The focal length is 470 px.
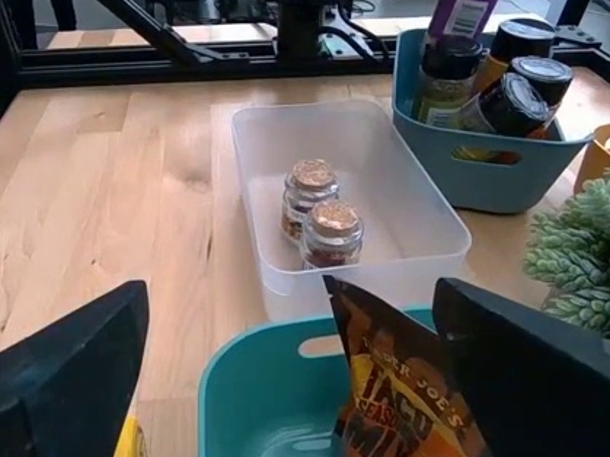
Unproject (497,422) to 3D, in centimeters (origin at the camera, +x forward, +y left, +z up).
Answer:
(9.0, -3.4, -3.5)

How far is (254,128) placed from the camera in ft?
1.32

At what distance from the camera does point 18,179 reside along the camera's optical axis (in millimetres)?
408

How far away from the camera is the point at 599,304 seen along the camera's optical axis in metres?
0.23

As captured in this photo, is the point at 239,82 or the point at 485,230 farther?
the point at 239,82

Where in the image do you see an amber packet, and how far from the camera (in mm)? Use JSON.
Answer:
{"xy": [406, 398], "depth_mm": 185}

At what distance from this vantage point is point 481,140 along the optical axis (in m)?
0.36

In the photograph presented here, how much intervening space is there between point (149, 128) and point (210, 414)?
0.37 metres

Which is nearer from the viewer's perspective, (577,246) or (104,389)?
(104,389)

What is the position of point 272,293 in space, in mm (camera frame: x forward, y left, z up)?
(284, 20, -39)

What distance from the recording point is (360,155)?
44.2cm

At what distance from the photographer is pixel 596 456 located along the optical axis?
0.07 metres

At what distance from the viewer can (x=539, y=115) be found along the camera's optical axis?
13.81 inches

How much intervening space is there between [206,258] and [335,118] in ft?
0.56

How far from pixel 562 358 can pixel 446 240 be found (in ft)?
0.81

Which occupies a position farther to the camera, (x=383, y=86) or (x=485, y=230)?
(x=383, y=86)

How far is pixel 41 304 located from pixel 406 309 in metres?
0.24

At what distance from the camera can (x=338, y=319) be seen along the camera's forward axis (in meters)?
0.20
